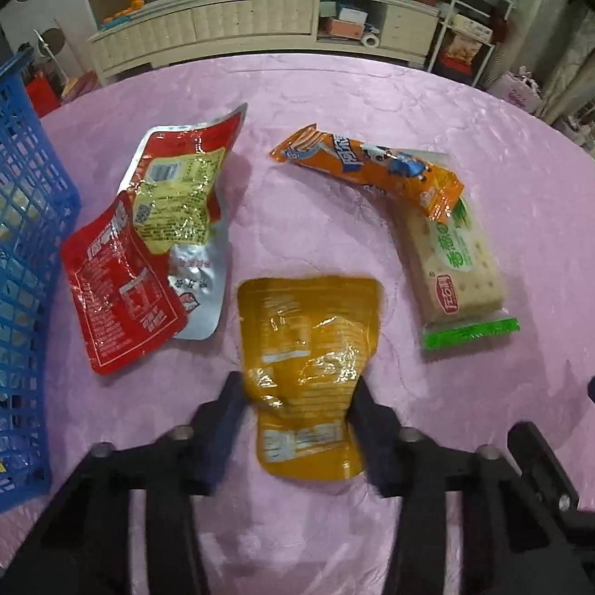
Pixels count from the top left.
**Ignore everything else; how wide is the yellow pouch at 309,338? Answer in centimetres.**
Probably around 4.7 centimetres.

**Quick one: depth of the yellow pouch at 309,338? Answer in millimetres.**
The yellow pouch at 309,338 sits about 109 millimetres away.

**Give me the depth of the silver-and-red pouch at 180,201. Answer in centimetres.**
Roughly 12.9 centimetres from the viewpoint.

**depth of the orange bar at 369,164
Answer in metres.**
It's 0.124 metres away.

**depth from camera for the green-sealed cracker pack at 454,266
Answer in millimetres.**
The green-sealed cracker pack at 454,266 sits about 121 millimetres away.

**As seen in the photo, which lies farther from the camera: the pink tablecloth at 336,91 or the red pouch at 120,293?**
The pink tablecloth is further away.

